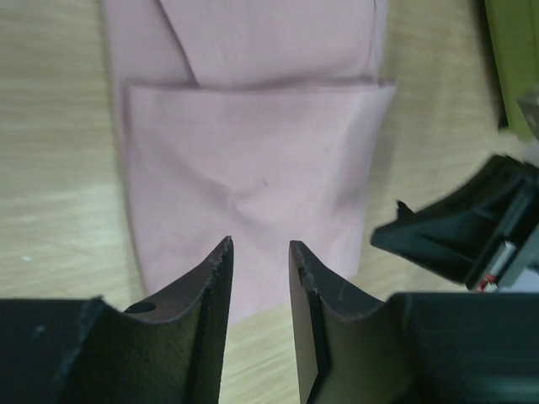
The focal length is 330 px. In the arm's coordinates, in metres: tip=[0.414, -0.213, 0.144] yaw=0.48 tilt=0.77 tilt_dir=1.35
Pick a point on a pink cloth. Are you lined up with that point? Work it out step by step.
Pink cloth: at (251, 103)
Going straight down, the gripper lands at: (173, 182)
Gap right in the picture ≈ 0.053 m
Gap up in the picture ≈ 0.058 m
Picture right, in the arm's axes = (cos(yaw), sin(yaw)) = (cos(0.48), sin(0.48)) = (0.887, 0.462)
Picture up, in the arm's axes = (-sin(yaw), cos(yaw)) = (-0.462, 0.887)
Move = gap right * picture right + gap up * picture up = 0.053 * (0.887, 0.462) + 0.058 * (-0.462, 0.887) = (0.020, 0.076) m
Goal = tip + move = (0.414, -0.213) + (0.020, 0.076) = (0.434, -0.137) m
Length of the move = sqrt(0.020^2 + 0.076^2) = 0.079 m
Lined up (within 0.02 m)? 0.079 >= 0.02, so no
